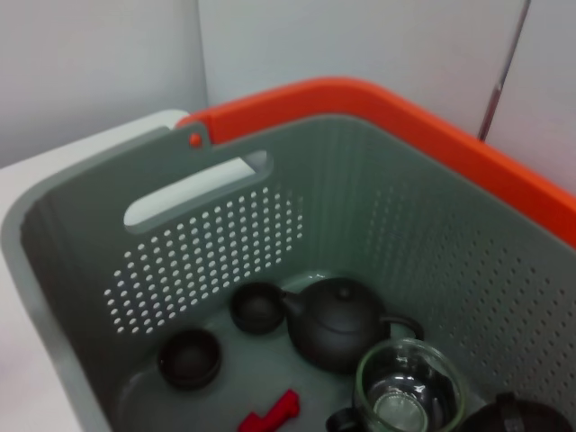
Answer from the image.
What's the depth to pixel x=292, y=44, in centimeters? 53.3 centimeters
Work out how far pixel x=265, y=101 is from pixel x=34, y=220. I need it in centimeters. 16.3 centimeters
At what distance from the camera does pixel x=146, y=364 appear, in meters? 0.426 meters
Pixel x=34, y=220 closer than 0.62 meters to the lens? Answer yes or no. yes
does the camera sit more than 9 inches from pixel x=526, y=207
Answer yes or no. yes
